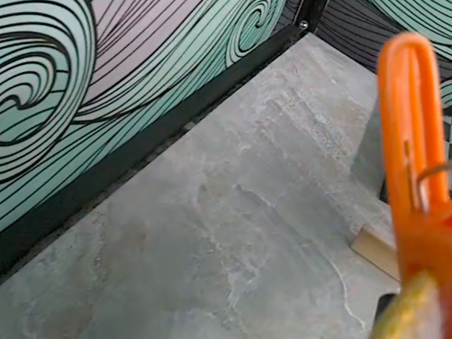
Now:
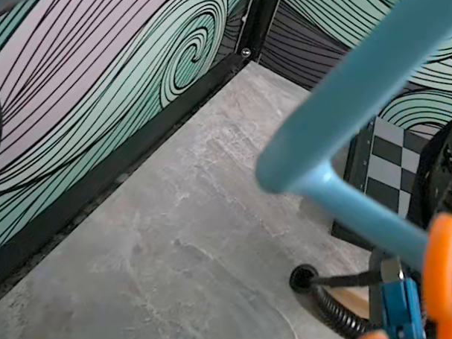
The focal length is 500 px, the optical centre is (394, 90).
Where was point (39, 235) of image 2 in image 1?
[116, 167]
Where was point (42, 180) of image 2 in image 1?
[122, 117]
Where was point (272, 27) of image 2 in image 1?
[330, 2]
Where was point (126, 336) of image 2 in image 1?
[192, 263]
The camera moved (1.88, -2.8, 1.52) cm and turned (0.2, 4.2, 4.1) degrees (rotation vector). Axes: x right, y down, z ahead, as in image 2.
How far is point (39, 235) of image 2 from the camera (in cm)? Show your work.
Same point in image 1: (116, 167)
Lens distortion: small, but non-square pixels can throw off triangulation
Depth ≈ 41.4 cm
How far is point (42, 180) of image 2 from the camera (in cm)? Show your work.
Same point in image 1: (122, 117)
Lens distortion: small, but non-square pixels can throw off triangulation
Depth ≈ 42.3 cm
